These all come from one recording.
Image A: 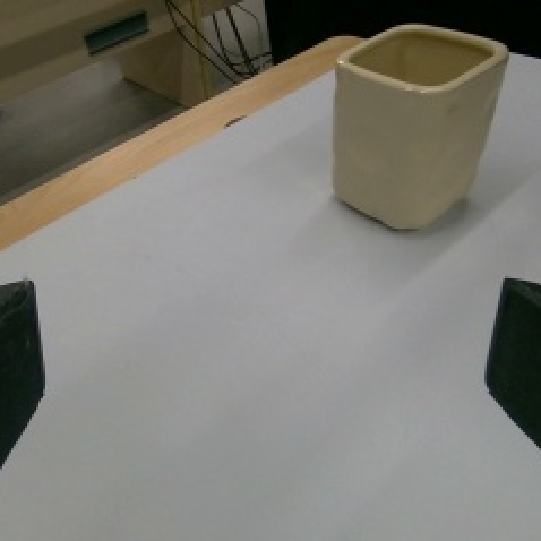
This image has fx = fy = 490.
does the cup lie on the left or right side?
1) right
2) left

1)

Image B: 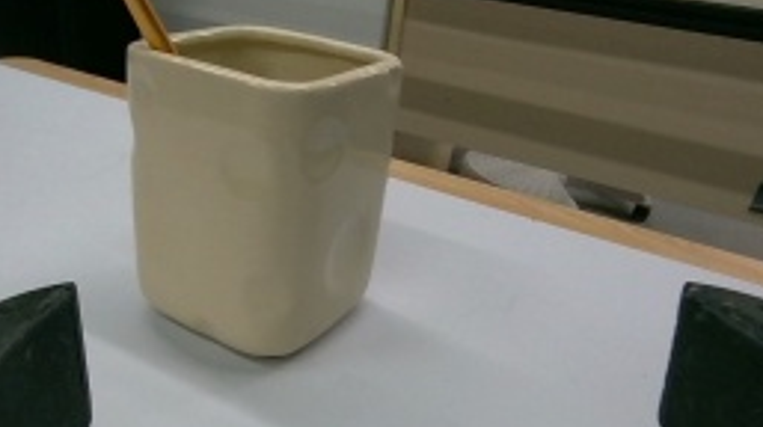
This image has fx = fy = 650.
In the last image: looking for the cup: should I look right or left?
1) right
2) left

2)

